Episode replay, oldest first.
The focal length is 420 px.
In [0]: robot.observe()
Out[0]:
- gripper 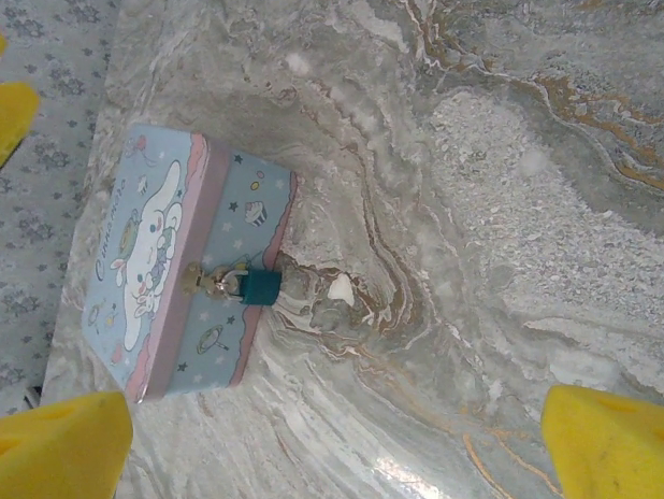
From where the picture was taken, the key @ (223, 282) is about 27 cm away.
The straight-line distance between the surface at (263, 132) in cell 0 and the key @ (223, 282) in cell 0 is 13 cm.
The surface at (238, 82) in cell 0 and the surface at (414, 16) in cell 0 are 18 cm apart.
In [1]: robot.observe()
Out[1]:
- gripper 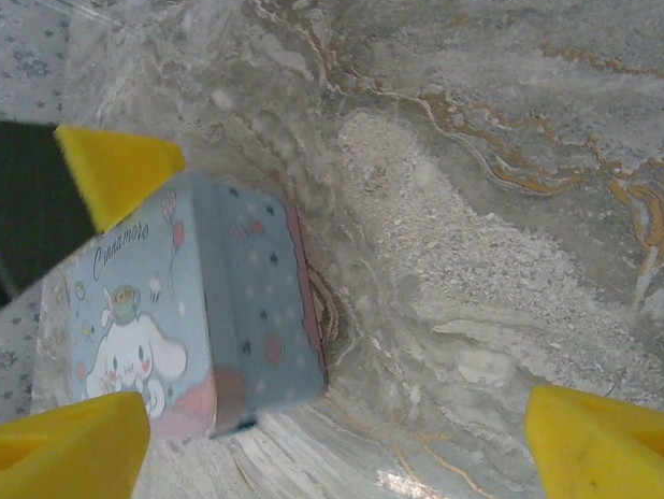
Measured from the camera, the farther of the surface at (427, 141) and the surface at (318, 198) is the surface at (318, 198).
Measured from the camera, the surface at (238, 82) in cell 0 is 37 cm away.
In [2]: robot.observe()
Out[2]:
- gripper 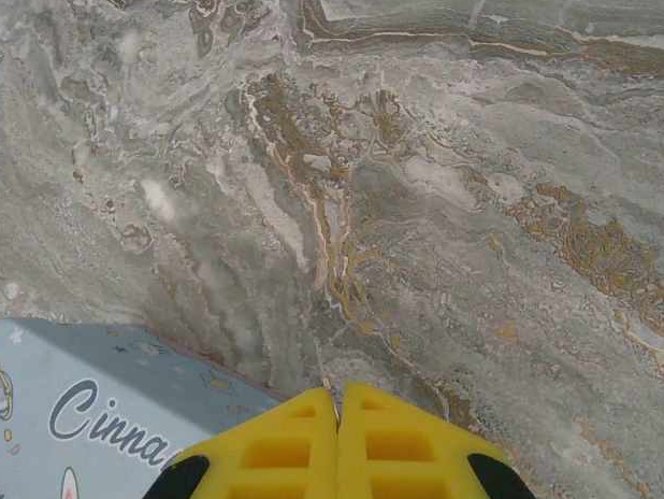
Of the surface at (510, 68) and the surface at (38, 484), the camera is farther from the surface at (510, 68).
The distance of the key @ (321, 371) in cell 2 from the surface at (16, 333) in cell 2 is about 13 cm.
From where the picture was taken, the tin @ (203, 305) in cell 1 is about 19 cm away.
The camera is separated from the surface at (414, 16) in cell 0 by 25 cm.
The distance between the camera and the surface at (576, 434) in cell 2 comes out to 17 cm.
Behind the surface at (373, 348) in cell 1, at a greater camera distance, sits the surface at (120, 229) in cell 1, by 4 cm.
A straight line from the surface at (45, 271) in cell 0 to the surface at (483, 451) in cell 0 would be 71 cm long.
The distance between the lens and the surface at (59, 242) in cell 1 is 14 cm.
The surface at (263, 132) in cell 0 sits 34 cm from the camera.
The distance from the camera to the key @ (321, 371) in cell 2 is 20 cm.
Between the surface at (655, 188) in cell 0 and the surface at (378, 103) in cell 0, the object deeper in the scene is the surface at (378, 103) in cell 0.
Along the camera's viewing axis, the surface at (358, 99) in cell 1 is 24 cm out.
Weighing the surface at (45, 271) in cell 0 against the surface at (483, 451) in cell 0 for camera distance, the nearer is the surface at (483, 451) in cell 0.
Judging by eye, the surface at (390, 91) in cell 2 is 22 cm from the camera.
